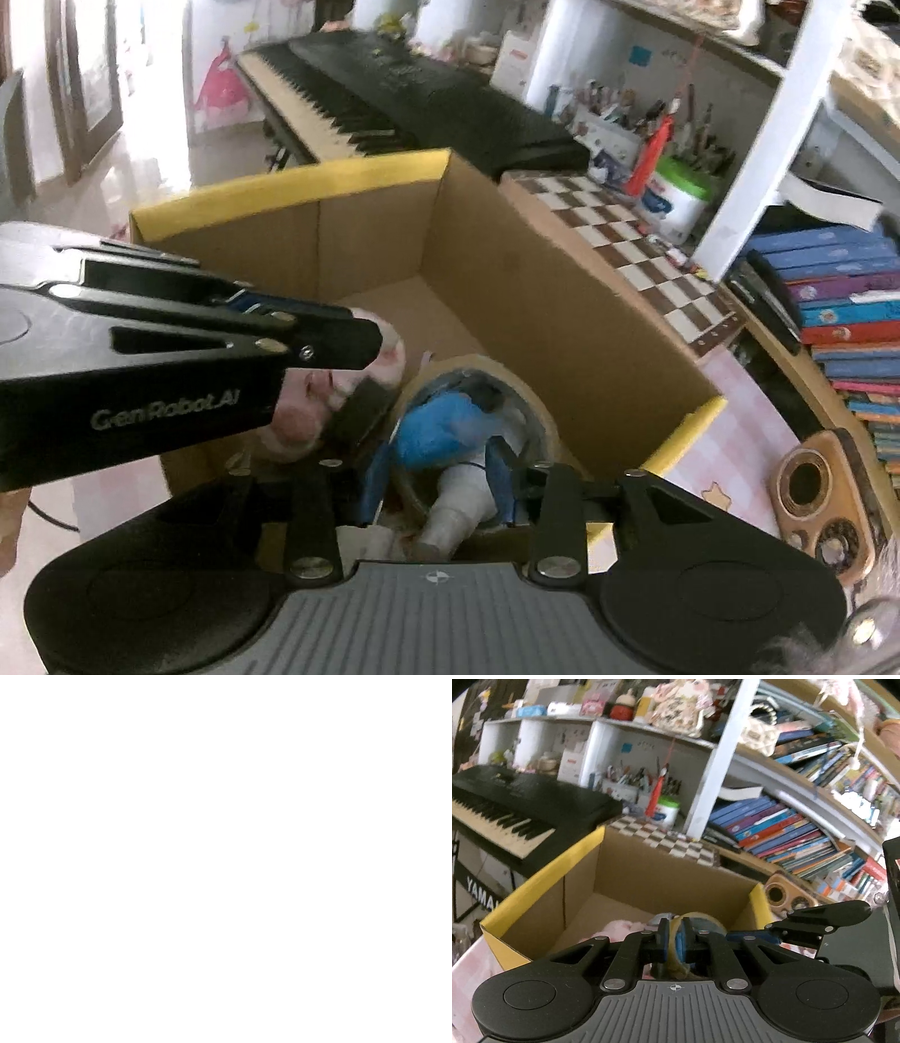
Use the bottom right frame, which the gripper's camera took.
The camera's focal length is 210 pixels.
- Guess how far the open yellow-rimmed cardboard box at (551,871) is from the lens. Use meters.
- 0.169 meters
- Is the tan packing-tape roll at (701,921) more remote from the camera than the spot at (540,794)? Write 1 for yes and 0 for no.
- 0
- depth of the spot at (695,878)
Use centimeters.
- 29.0 centimeters
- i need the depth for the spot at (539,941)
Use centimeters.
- 17.5 centimeters
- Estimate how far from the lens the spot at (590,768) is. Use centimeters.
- 61.8 centimeters
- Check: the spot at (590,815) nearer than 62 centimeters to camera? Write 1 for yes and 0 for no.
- 1
